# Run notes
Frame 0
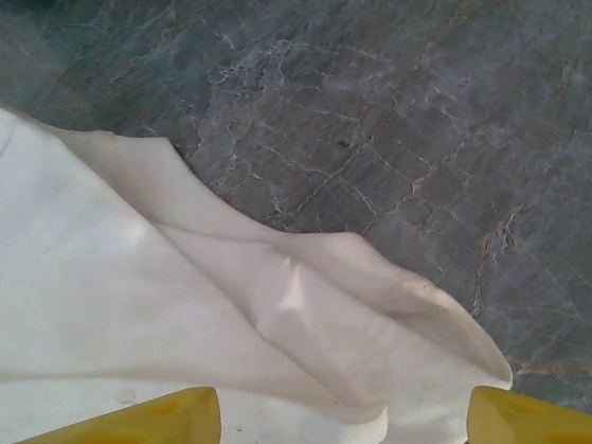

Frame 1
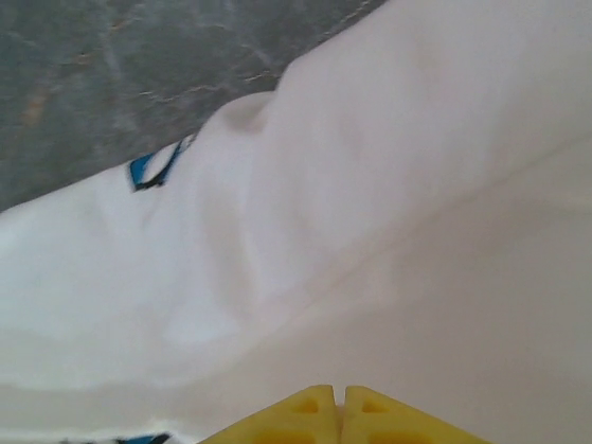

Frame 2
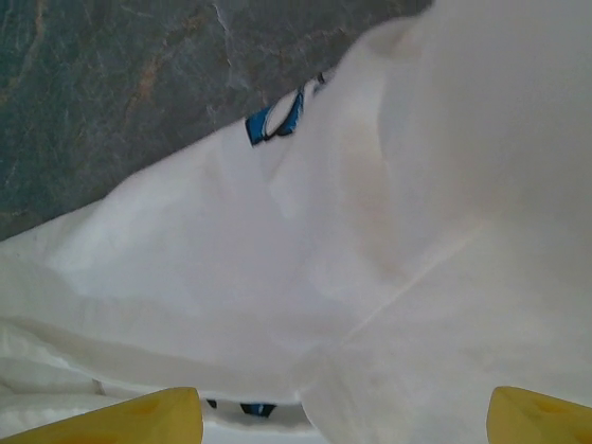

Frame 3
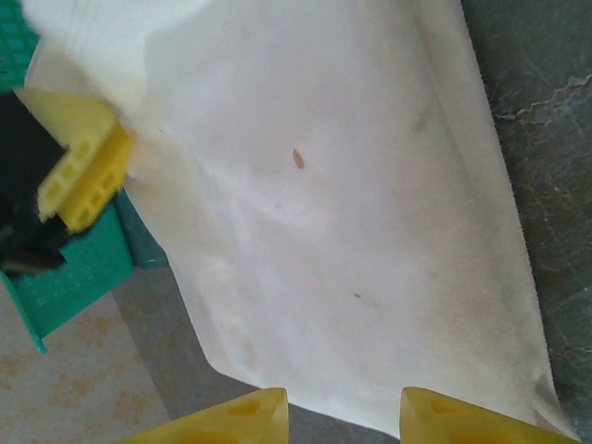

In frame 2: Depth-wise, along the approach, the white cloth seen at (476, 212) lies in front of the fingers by 7.5 cm.
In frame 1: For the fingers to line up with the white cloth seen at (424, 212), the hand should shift 2.8 cm right.
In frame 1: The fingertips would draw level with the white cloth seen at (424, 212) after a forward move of 6.9 cm.
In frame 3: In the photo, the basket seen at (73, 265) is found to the left of the gripper.
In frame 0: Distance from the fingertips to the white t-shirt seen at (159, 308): 11.1 cm.
